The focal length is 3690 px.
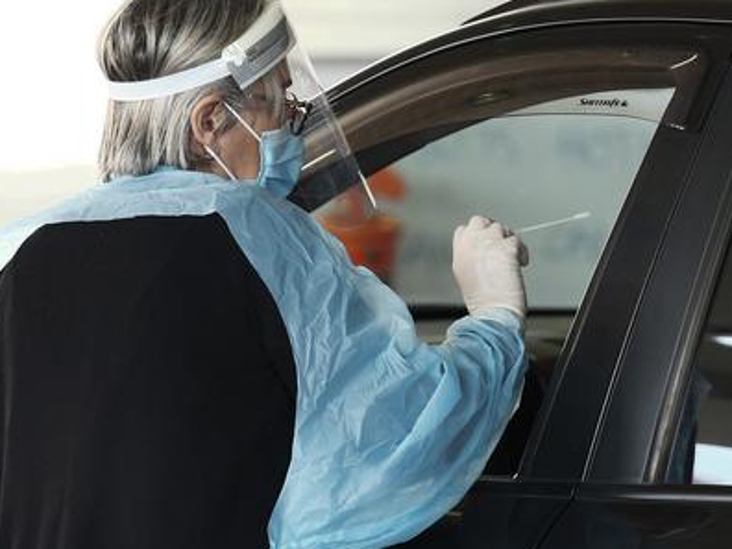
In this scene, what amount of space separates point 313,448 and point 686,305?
1.63ft

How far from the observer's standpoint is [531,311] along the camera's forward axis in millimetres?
7304

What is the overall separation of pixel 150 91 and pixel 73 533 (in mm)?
550

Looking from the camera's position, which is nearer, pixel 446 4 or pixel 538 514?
pixel 538 514

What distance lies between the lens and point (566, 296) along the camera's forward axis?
24.1 feet

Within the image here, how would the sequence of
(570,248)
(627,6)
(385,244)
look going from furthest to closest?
(385,244), (570,248), (627,6)

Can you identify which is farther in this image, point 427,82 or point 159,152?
point 427,82

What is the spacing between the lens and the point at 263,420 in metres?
4.12

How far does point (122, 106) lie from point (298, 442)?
506 mm

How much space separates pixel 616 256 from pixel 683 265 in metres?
0.15

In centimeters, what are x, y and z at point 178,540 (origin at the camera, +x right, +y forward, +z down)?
(-21, 410, 30)

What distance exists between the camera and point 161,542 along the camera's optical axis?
410cm

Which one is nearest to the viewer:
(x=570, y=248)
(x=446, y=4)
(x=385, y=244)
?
(x=570, y=248)

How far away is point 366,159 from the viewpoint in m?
5.57

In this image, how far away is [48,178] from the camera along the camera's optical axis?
14552mm

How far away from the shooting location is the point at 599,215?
618 centimetres

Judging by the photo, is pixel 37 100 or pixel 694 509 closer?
pixel 694 509

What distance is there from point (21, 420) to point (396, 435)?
0.43m

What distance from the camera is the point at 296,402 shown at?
4.15 m

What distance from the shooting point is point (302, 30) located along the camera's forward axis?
13739 millimetres

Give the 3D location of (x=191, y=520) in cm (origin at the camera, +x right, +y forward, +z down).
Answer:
(-19, 410, 27)

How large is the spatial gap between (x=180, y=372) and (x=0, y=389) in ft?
1.18

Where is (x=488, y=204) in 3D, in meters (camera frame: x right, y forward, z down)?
(0.32, 9.53, -0.18)
